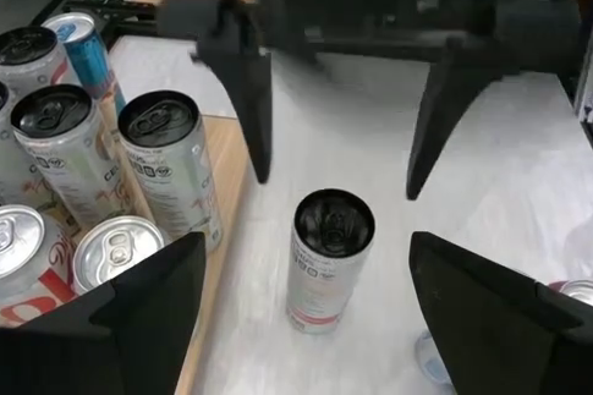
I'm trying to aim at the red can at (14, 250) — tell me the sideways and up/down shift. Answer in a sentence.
In its own frame, the gripper should go toward the red can at (14, 250) by 16.6 cm left and 6.7 cm down.

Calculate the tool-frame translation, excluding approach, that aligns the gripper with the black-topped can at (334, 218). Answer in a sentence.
Aligning the claw with the black-topped can at (334, 218) in the gripper frame takes 3.2 cm right and 5.8 cm down.

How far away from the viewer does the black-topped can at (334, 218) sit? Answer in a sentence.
From where the picture was taken, the black-topped can at (334, 218) is about 26.1 cm away.

